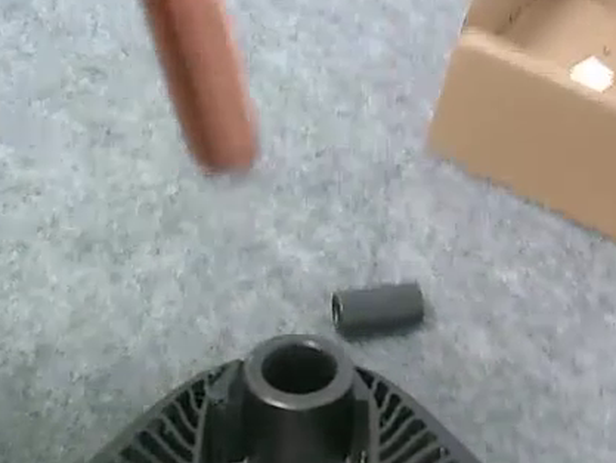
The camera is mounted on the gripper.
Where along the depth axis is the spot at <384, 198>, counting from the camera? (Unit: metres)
~0.303 metres

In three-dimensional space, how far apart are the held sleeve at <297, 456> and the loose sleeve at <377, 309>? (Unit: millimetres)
~141 millimetres

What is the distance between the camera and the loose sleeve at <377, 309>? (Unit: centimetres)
~25.4 centimetres

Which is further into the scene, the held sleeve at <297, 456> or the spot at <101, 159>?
the spot at <101, 159>

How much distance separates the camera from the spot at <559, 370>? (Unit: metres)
~0.262 metres

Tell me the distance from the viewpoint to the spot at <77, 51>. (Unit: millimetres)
~334 millimetres

